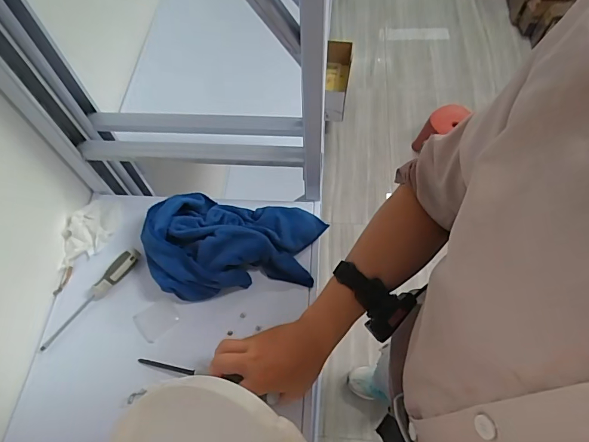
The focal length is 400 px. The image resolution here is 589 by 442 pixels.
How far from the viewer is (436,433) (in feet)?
1.012

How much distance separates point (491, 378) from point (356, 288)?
220 millimetres

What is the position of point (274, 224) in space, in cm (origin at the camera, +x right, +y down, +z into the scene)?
(-3.1, 0.5, 60.9)

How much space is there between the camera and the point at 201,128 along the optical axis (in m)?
0.635

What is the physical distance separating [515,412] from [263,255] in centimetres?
39.7

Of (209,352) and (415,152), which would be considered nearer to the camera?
(209,352)

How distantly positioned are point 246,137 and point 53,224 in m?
0.347

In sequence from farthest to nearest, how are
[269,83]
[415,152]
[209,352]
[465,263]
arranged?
[415,152], [269,83], [209,352], [465,263]

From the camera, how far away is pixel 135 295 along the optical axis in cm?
61.1

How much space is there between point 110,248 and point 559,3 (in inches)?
95.39

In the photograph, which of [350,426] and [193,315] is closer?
[193,315]

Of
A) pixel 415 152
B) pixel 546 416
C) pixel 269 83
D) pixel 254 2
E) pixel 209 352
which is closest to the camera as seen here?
pixel 546 416

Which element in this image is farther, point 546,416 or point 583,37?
point 583,37

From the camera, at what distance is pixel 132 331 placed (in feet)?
1.932

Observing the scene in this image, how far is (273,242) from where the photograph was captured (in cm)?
59.9

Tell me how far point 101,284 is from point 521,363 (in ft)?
1.831

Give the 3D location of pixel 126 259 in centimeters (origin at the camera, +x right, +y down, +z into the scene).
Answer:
(-26.2, 6.0, 61.7)

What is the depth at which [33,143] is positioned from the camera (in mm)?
572

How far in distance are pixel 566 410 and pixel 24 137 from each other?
666 mm

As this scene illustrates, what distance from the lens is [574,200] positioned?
23.0 cm

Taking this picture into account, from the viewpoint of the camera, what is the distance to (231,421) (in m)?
0.392

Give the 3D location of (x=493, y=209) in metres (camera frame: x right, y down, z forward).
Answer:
(0.136, -0.008, 0.270)

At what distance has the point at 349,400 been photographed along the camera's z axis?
140.2cm
